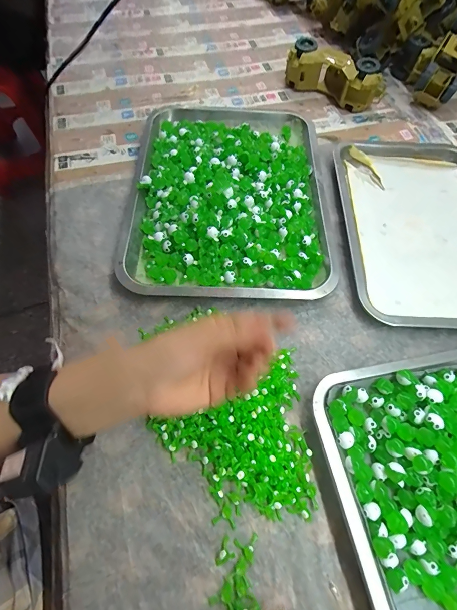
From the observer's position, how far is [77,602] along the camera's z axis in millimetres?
253

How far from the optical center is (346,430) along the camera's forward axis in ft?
0.995

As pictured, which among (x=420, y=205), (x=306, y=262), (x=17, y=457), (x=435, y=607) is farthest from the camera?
(x=420, y=205)

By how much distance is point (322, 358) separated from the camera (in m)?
0.353

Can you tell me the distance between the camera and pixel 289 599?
25.9cm

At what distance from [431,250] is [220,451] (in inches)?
14.51

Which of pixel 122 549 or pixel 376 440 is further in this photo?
pixel 376 440

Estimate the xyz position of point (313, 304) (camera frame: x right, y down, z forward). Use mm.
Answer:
(102, 0, 387)

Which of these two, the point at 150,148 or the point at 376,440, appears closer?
the point at 376,440

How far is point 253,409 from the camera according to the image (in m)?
0.307

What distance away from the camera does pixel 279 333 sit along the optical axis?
1.208 feet

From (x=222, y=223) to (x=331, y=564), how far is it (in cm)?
35.2

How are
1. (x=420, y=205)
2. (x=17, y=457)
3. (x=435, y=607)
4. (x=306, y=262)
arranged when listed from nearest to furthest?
(x=17, y=457) < (x=435, y=607) < (x=306, y=262) < (x=420, y=205)

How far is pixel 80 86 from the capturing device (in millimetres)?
592

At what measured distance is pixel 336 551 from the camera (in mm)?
275

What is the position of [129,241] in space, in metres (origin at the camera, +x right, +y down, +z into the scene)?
(-0.121, -0.078, 0.399)

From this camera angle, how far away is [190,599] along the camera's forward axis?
10.09 inches

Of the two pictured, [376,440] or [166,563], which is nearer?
[166,563]

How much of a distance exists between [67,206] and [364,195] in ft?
1.362

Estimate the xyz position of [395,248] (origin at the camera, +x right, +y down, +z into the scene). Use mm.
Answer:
(220, -75, 430)

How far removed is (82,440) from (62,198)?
0.334 metres

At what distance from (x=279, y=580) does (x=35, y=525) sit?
23.9 centimetres

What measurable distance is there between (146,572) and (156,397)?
151 mm
